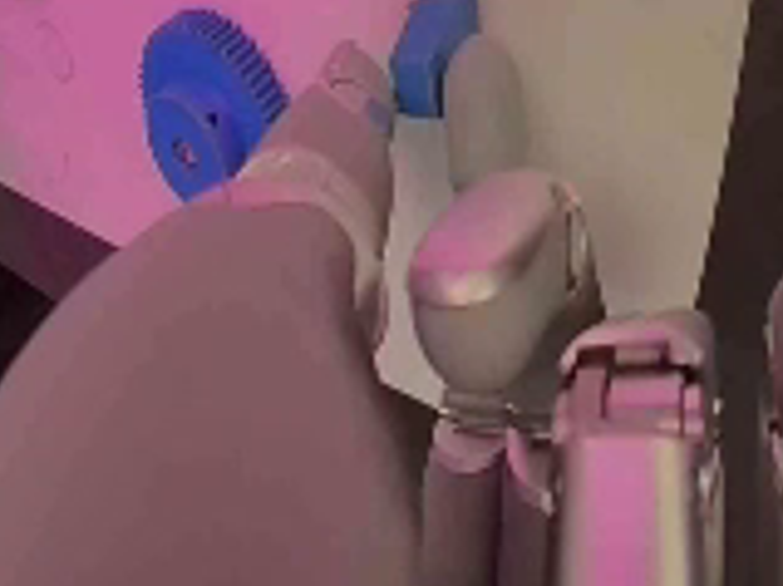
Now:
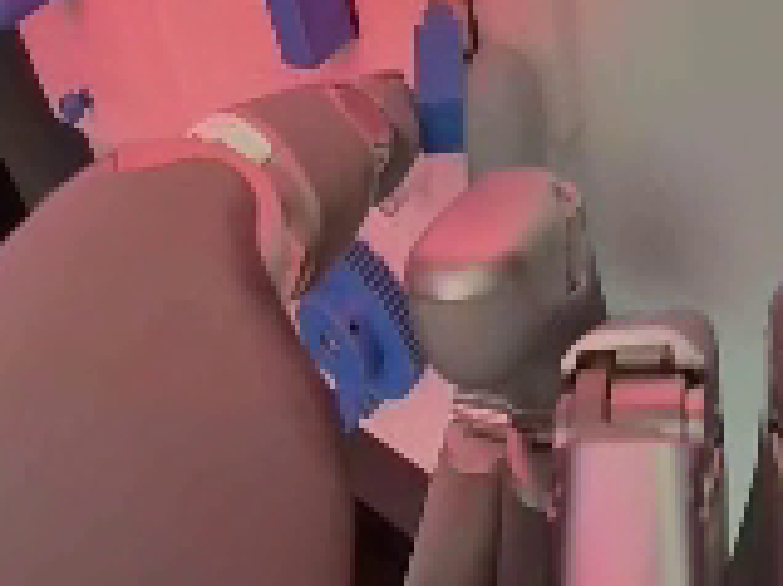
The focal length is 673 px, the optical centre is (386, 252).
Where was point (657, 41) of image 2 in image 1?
out of view
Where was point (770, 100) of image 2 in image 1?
out of view
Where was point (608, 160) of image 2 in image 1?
out of view
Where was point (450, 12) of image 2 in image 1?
out of view
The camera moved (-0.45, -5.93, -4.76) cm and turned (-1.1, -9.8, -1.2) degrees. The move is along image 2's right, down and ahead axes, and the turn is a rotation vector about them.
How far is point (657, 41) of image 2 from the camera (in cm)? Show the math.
Same point in image 1: out of view, so can't triangulate
Depth: about 13.5 cm
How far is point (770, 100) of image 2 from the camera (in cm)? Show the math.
Same point in image 1: out of view, so can't triangulate
Depth: about 12.4 cm
